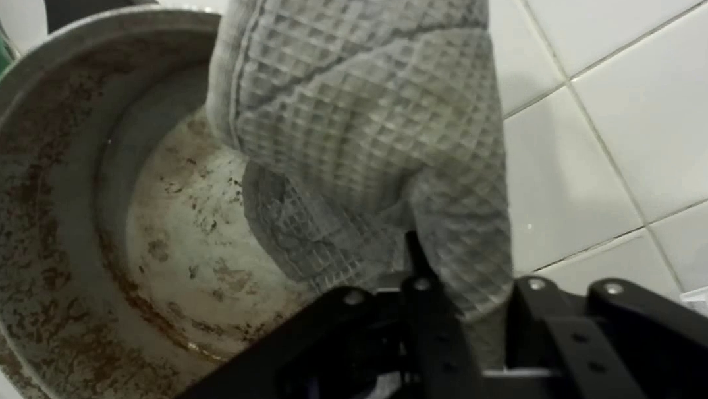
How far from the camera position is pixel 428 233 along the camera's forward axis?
122 millimetres

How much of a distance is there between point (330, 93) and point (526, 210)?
256 mm

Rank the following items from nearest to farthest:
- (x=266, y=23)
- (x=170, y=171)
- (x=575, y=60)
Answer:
(x=266, y=23), (x=170, y=171), (x=575, y=60)

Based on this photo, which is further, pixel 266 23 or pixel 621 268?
pixel 621 268

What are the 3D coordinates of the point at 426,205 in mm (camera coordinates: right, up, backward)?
(18, -1, -118)

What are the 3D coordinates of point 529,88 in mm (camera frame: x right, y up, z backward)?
(110, 70, -303)

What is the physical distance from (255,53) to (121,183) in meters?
0.129

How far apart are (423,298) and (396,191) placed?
0.027m

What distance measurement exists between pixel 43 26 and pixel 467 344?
1.372 ft

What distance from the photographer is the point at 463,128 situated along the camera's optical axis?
115 millimetres

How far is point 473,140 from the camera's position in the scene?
0.115 m

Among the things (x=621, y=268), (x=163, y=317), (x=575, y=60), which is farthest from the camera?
(x=621, y=268)

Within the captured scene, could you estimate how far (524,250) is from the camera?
0.347 m

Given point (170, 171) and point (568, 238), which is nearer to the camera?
point (170, 171)

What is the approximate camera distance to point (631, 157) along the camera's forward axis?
30.3 cm

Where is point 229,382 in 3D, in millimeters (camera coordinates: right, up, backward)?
(-24, -35, -91)

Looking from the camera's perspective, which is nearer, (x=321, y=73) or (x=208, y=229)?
(x=321, y=73)

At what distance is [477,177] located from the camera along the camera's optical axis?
0.115m

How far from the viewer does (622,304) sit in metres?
0.114

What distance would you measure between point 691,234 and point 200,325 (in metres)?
0.305

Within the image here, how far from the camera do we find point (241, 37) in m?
0.114

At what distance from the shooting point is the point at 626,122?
296 mm

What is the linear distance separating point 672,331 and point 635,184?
0.775ft
